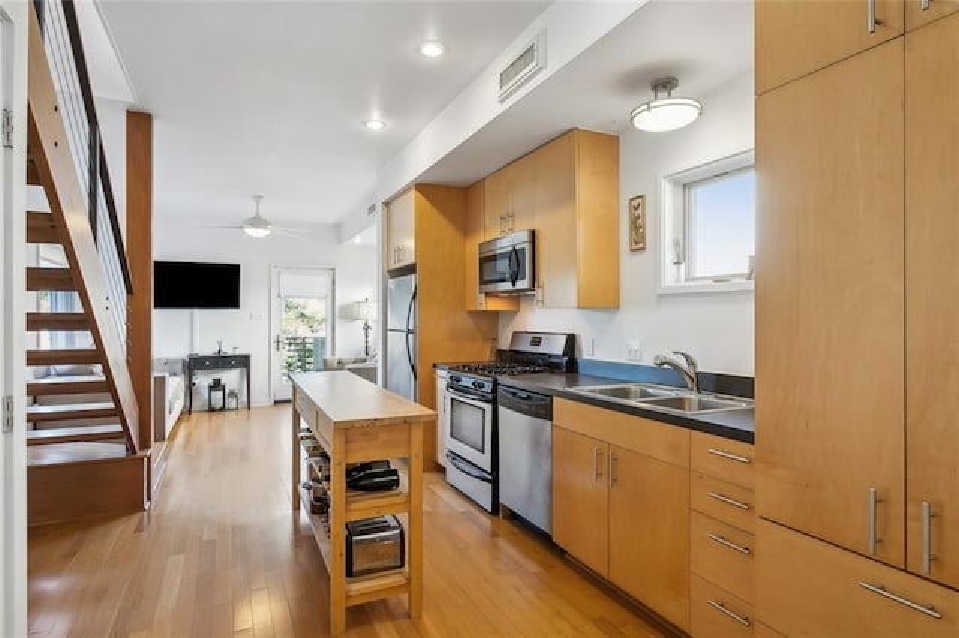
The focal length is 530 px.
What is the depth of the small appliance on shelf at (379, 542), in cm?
230.7
